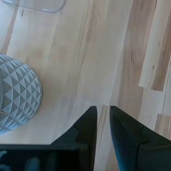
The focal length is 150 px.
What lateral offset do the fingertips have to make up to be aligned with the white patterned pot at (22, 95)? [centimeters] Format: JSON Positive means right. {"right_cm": -10.6}
